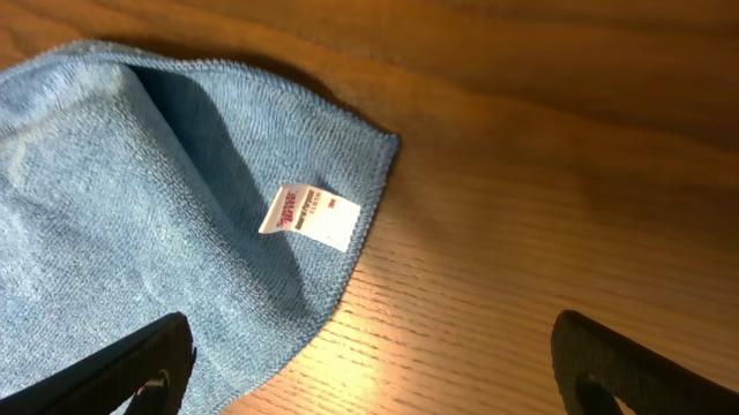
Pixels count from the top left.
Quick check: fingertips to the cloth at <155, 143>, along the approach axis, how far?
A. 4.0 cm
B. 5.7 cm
B
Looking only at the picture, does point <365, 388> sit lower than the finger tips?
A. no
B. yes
B
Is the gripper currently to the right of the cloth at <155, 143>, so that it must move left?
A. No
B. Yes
B
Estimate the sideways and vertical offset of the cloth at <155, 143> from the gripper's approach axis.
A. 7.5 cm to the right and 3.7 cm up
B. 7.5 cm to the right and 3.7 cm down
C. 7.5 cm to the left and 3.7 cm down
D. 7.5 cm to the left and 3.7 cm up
D
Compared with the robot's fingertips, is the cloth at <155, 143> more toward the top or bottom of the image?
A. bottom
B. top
B
